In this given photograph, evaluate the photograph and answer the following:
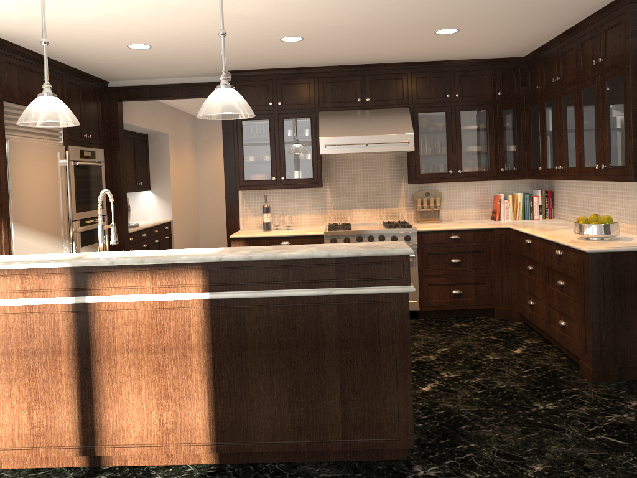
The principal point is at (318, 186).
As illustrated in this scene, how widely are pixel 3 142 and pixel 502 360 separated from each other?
162 inches

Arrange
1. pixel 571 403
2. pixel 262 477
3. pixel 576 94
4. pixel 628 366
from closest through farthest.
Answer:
pixel 262 477 < pixel 571 403 < pixel 628 366 < pixel 576 94

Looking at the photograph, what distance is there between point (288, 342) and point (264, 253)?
46cm

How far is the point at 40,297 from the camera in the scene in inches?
109

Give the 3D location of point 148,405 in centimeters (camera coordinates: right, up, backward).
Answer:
(-86, -110, -277)

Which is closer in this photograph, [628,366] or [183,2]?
[183,2]

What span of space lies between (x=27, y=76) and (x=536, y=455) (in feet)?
14.8

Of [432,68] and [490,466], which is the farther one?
[432,68]

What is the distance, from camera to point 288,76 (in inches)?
225

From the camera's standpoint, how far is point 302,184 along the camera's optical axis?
5728mm

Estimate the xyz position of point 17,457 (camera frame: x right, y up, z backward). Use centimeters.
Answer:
(-153, -138, -279)

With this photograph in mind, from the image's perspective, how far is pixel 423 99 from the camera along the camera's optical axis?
18.6 feet

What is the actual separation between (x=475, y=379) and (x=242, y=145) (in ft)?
10.5

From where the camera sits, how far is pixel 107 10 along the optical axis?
356 cm

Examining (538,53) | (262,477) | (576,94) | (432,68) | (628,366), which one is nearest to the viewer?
(262,477)

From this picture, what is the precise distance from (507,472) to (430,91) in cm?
384

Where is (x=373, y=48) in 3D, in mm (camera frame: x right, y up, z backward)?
(496, 1251, -4949)

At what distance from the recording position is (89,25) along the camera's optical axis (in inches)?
152

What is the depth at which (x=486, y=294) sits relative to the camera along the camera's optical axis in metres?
5.39

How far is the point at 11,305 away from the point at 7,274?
15cm

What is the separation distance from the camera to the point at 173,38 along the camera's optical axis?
14.2 feet

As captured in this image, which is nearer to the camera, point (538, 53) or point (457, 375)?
point (457, 375)

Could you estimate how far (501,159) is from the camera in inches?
223
